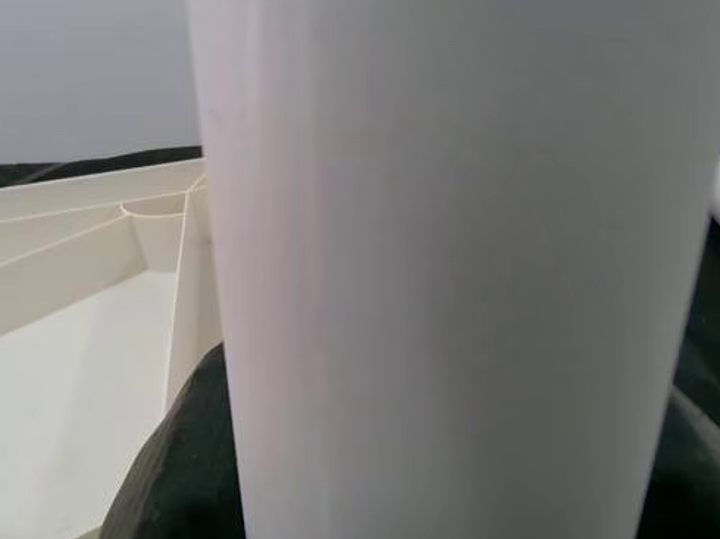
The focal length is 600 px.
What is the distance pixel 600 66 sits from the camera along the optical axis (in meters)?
0.04

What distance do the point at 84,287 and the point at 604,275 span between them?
0.33 metres

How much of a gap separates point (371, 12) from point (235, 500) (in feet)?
0.15

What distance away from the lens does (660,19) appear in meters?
0.04

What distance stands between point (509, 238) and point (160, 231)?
320 millimetres

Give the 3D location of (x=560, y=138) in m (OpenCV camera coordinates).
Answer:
(0.015, -0.010, 0.044)

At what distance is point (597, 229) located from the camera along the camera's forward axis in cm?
4.7

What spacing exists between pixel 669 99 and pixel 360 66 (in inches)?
0.91

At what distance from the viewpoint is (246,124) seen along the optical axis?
47 millimetres

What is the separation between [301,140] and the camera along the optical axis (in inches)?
1.77

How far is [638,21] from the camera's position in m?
0.04

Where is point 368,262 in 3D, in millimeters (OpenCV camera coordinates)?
(1, -1, 47)

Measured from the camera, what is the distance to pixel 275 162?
4.7 centimetres

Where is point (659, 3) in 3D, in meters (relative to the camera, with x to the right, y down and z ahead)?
(0.021, -0.018, 0.041)

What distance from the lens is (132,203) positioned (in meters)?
0.34

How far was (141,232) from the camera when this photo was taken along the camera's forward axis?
34.2 centimetres
